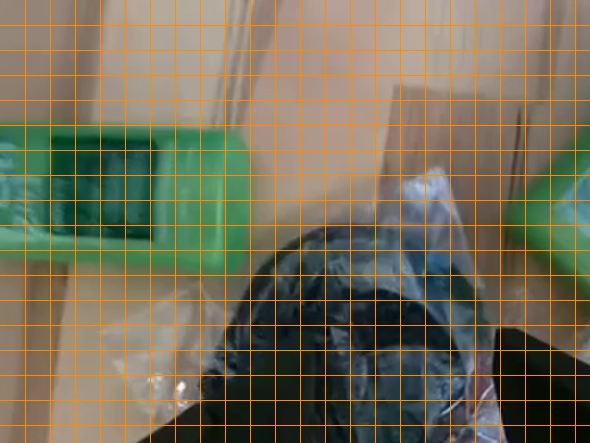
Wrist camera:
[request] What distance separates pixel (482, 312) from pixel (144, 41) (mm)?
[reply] approx. 124 mm
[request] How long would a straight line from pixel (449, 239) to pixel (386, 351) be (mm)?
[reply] approx. 38 mm
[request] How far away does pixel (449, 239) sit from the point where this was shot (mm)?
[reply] approx. 152 mm
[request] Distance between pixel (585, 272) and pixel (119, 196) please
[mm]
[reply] approx. 114 mm
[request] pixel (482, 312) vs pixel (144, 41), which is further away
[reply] pixel (144, 41)
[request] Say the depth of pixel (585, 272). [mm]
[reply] approx. 125 mm
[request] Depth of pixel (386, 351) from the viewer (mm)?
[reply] approx. 134 mm
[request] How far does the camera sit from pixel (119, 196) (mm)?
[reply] approx. 149 mm
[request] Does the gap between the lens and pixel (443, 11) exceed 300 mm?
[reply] no
